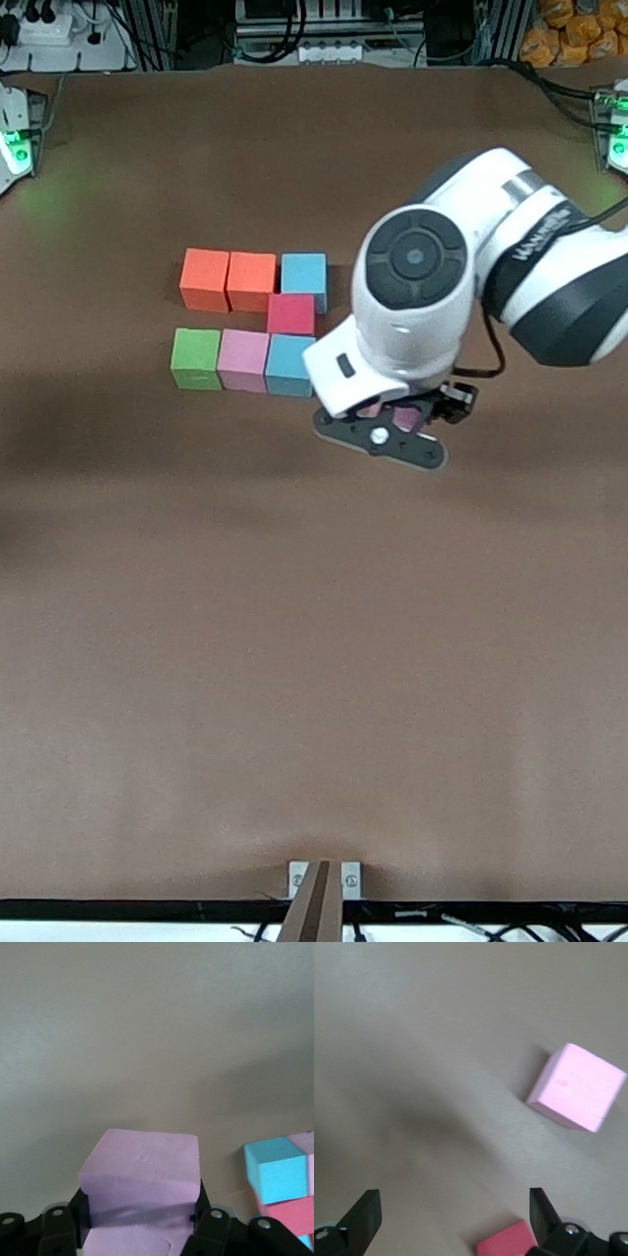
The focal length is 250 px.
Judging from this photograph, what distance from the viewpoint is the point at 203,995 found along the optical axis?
0.312 meters

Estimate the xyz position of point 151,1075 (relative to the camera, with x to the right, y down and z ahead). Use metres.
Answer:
(-0.007, -0.031, 0.341)

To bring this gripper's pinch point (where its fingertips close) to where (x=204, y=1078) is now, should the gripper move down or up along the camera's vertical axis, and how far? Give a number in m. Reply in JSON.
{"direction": "up", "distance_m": 0.092}

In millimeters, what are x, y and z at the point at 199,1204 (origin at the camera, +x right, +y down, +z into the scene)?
(21, 52, 124)

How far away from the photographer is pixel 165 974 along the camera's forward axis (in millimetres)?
307

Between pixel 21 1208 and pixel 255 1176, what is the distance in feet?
1.190

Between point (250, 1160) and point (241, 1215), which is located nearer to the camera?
point (250, 1160)

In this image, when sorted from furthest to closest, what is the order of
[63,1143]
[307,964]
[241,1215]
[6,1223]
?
[241,1215]
[63,1143]
[307,964]
[6,1223]

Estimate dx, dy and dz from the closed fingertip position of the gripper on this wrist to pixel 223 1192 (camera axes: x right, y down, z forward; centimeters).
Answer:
(11.2, 8.1, 22.5)

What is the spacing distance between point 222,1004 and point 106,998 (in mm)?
145

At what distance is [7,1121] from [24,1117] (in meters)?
0.026

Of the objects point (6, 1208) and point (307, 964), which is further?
point (6, 1208)

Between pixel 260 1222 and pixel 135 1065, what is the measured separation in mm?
262

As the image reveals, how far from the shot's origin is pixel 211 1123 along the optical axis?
0.358m

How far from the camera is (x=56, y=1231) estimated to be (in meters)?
0.098

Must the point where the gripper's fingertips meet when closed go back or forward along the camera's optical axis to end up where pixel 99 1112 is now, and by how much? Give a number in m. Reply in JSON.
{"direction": "forward", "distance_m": 0.193}

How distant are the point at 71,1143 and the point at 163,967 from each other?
0.268 metres

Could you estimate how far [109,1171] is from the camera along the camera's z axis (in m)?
0.125

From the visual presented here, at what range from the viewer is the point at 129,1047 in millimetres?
331

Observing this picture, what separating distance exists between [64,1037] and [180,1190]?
10.88 inches

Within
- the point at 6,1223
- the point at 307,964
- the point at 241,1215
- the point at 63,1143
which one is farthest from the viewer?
the point at 241,1215

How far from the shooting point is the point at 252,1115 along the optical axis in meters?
0.353

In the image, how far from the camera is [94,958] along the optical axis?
30.4cm

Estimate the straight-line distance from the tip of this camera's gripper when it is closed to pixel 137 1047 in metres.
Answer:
0.213

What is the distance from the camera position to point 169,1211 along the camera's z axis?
0.407ft

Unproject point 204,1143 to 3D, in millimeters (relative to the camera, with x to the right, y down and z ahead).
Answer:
(69, 64, 366)
